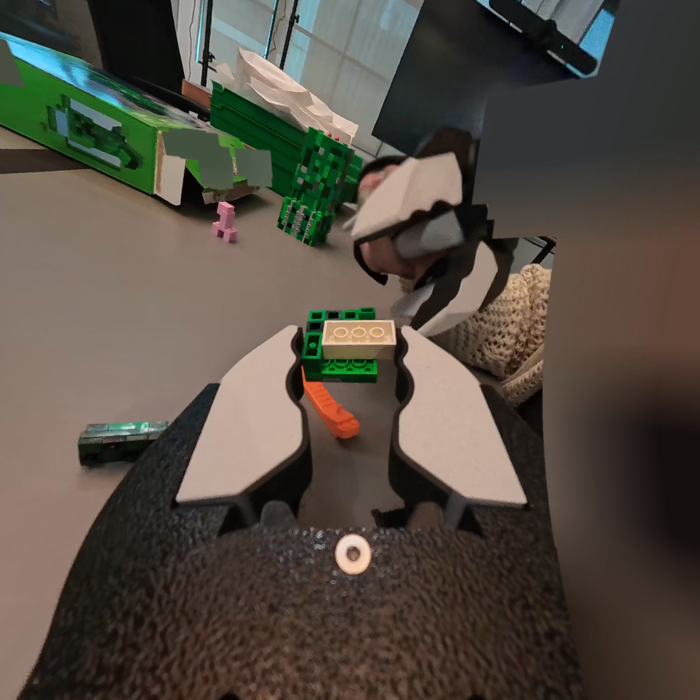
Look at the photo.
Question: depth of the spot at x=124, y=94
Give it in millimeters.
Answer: 386mm.

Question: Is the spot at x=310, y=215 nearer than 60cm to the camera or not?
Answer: Yes.

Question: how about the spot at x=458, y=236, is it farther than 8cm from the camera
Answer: Yes.

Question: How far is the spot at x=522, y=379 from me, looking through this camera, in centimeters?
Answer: 33.2cm.

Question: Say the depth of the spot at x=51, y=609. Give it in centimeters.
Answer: 9.7cm.

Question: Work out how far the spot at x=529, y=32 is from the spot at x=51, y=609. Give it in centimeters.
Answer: 329.2cm.

